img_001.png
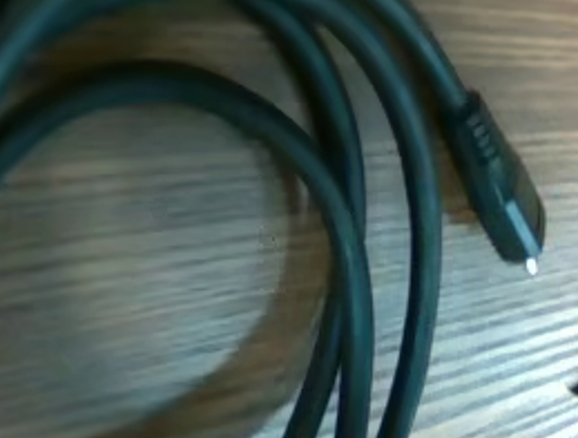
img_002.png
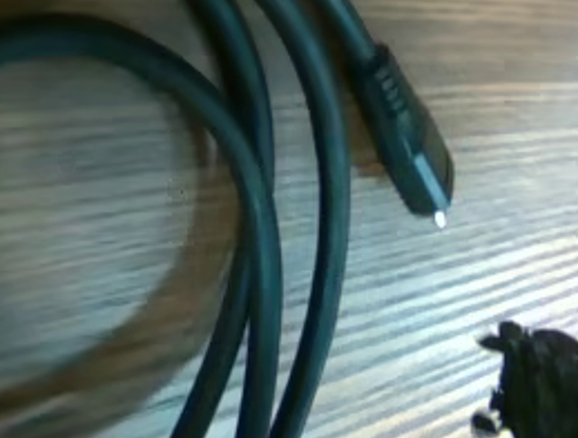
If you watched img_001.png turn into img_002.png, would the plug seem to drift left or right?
Left

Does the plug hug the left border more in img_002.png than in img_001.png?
Yes

